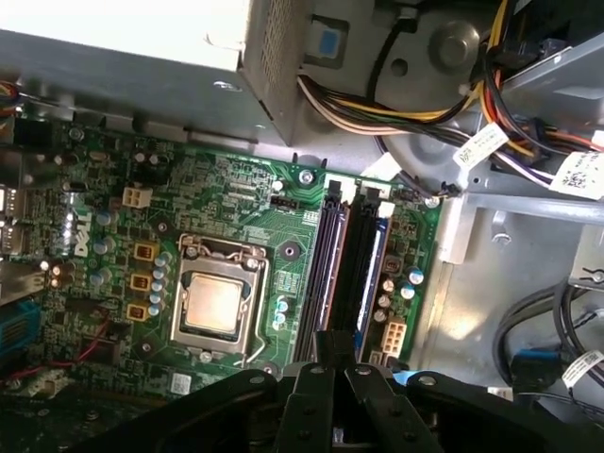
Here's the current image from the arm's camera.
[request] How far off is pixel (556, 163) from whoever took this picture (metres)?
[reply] approx. 0.202 metres
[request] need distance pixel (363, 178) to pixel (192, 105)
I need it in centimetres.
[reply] approx. 11.4 centimetres
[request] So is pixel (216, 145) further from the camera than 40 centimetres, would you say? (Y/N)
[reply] N
